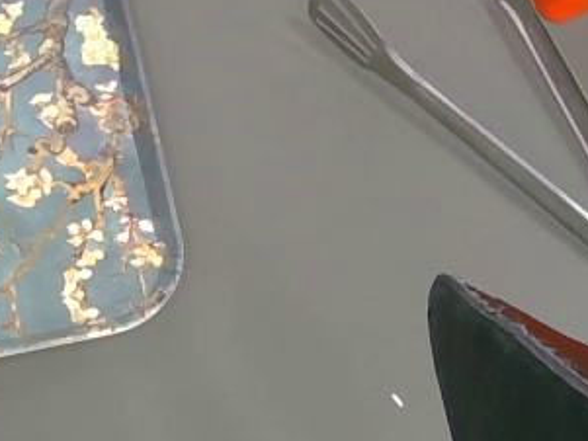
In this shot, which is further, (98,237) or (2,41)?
(2,41)

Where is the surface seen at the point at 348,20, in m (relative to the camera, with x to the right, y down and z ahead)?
(0.034, -0.128, 0.491)

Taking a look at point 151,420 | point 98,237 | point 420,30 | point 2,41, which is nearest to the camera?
point 151,420

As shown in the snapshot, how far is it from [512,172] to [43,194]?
0.922 ft

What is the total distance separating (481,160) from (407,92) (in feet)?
0.205

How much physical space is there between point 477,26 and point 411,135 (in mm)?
106

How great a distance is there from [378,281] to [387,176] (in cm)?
6.8

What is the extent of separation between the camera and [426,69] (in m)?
0.507

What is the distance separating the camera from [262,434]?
0.391 metres

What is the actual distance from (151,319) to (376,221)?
0.143 meters

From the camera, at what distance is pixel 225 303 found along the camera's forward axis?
0.413 meters

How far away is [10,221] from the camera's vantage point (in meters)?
0.398

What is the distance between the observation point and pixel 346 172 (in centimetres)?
46.2

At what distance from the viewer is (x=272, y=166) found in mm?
452

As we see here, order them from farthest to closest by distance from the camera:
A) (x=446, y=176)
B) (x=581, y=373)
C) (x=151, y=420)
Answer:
(x=446, y=176)
(x=151, y=420)
(x=581, y=373)

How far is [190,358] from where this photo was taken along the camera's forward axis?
397mm

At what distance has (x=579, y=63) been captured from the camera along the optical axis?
539mm

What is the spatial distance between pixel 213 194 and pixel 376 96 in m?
0.127

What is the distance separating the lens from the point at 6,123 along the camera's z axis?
0.418m

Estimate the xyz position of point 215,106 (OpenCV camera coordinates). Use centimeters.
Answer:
(-4.8, -6.9, 46.0)

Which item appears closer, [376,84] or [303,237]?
[303,237]

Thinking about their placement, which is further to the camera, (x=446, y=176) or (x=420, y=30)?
(x=420, y=30)

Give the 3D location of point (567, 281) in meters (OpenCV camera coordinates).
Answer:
(0.158, 0.036, 0.468)
